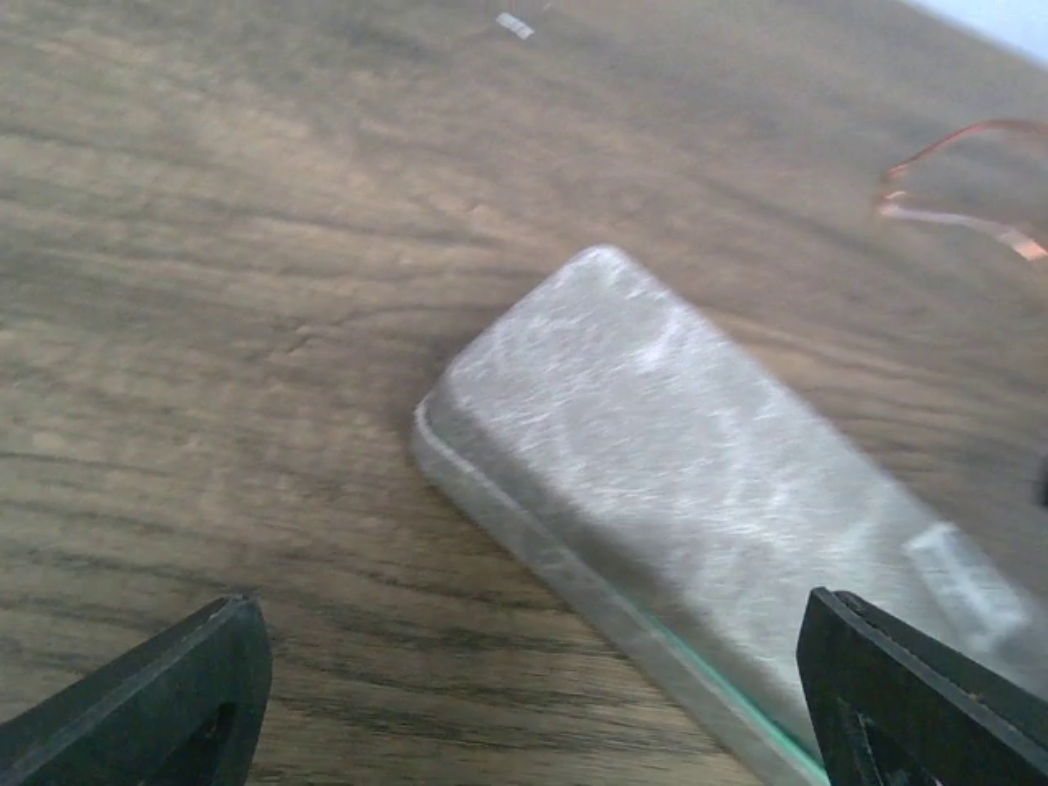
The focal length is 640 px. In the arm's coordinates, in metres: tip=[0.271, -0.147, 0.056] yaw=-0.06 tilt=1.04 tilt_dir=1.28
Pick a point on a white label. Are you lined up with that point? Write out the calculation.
White label: pixel (973, 593)
Going straight down, the gripper lands at: (455, 679)
Error right in the picture ~ 0.110 m
Error up in the picture ~ 0.018 m
Picture right, in the arm's axes = (cos(yaw), sin(yaw)) = (cos(-0.06), sin(-0.06)) = (0.998, -0.060)
Picture up, in the arm's axes = (-sin(yaw), cos(yaw)) = (0.060, 0.998)
Move = error right * picture right + error up * picture up = 0.110 * (0.998, -0.060) + 0.018 * (0.060, 0.998) = (0.111, 0.011) m
New position = tip + move = (0.271, -0.147) + (0.111, 0.011) = (0.382, -0.136) m
Length of the move = sqrt(0.111**2 + 0.011**2) = 0.112 m
Lined up (within 0.02 m)? 0.112 >= 0.02, so no
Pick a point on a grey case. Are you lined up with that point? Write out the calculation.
Grey case: pixel (624, 449)
Going straight down, the gripper lands at: (455, 679)
Error right in the picture ~ 0.024 m
Error up in the picture ~ 0.039 m
Picture right, in the arm's axes = (cos(yaw), sin(yaw)) = (cos(-0.06), sin(-0.06)) = (0.998, -0.060)
Picture up, in the arm's axes = (-sin(yaw), cos(yaw)) = (0.060, 0.998)
Move = error right * picture right + error up * picture up = 0.024 * (0.998, -0.060) + 0.039 * (0.060, 0.998) = (0.026, 0.037) m
New position = tip + move = (0.271, -0.147) + (0.026, 0.037) = (0.297, -0.110) m
Length of the move = sqrt(0.026**2 + 0.037**2) = 0.045 m
Lined up (within 0.02 m)? 0.045 >= 0.02, so no
